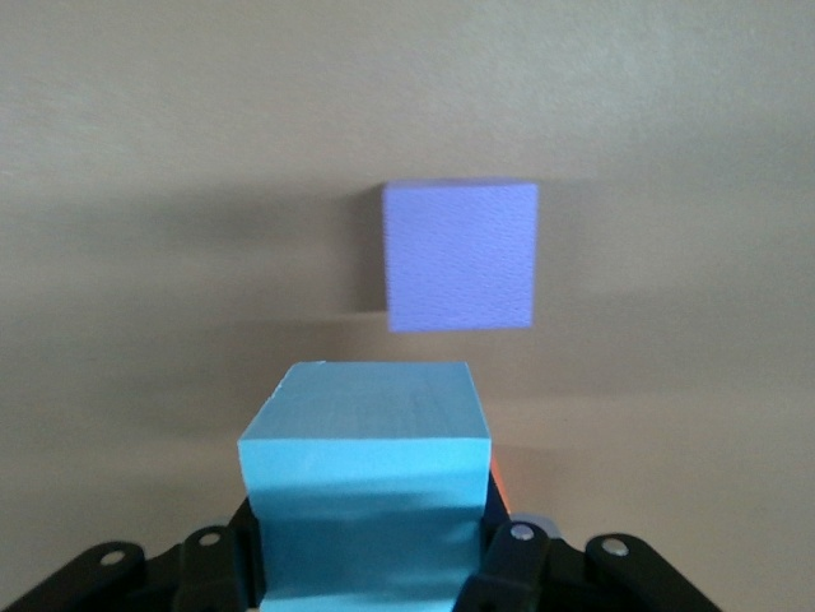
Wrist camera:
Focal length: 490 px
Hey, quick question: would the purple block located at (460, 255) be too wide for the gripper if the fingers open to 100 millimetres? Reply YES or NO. NO
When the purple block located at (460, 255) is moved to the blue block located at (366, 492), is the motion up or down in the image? Down
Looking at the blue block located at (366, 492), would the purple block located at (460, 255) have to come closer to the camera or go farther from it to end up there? Closer
